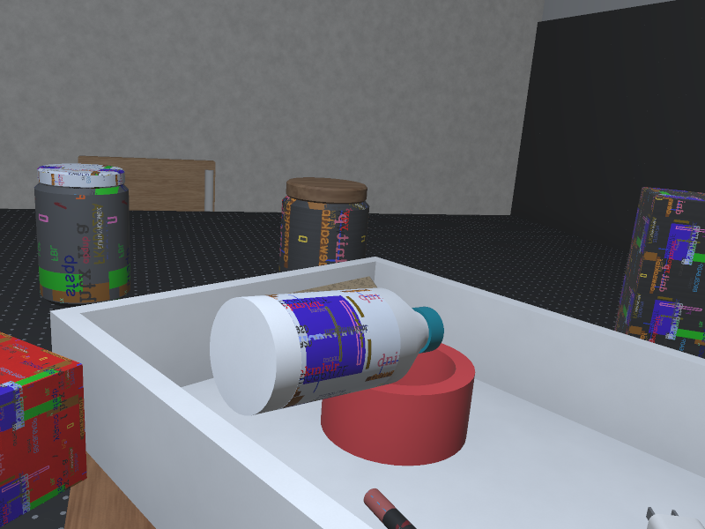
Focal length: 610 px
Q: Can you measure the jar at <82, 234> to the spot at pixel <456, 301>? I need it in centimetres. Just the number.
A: 36.1
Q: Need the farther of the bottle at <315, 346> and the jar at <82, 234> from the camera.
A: jar
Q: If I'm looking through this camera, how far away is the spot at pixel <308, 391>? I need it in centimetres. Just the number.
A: 30.6
